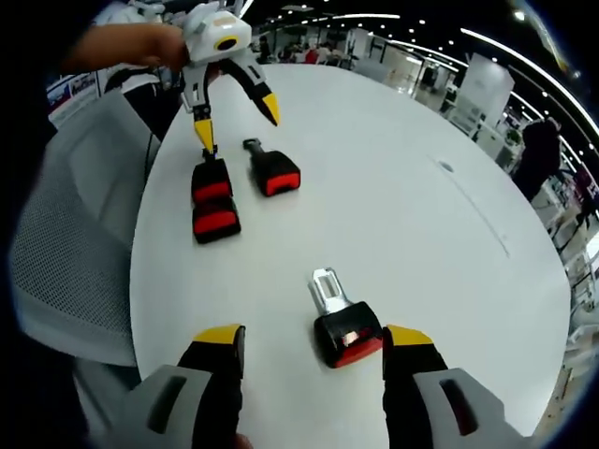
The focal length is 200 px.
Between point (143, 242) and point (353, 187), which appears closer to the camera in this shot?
point (143, 242)

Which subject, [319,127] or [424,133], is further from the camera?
[424,133]

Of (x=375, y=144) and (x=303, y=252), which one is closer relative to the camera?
(x=303, y=252)

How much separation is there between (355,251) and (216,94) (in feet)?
2.469

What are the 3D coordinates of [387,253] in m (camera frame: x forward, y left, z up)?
(0.217, -0.095, -0.025)

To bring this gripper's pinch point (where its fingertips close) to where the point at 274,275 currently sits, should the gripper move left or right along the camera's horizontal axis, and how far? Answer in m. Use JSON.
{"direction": "left", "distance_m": 0.034}

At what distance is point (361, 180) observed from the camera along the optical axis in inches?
11.42

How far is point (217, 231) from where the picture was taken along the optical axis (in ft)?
0.633

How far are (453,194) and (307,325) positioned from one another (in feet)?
1.196

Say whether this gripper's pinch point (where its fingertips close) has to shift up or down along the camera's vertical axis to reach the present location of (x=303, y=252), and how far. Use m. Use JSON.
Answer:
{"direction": "up", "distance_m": 0.041}

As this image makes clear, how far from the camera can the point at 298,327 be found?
0.534 ft

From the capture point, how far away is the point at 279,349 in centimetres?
15.0

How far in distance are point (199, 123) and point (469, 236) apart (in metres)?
0.441

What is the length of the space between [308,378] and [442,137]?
745 millimetres

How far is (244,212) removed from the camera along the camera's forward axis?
0.759ft

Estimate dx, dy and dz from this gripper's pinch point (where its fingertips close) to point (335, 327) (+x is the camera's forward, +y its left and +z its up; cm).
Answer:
(1.5, -1.9, -1.2)

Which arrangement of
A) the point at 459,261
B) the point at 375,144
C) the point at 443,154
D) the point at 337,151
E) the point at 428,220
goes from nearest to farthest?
the point at 459,261 < the point at 428,220 < the point at 337,151 < the point at 375,144 < the point at 443,154

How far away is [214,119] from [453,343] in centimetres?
62.0

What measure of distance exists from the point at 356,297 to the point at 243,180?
21.2 centimetres

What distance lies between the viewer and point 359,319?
0.145 m

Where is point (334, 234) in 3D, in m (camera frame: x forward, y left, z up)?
(0.226, -0.033, -0.002)

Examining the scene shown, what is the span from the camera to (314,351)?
15.1 centimetres

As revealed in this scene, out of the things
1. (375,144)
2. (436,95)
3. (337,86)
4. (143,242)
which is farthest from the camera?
(436,95)

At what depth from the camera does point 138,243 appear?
0.188 meters

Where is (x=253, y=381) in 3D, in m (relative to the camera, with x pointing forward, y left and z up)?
(0.129, 0.044, -0.126)

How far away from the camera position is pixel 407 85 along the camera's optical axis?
3192 mm

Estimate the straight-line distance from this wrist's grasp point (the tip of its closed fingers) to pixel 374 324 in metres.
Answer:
0.056
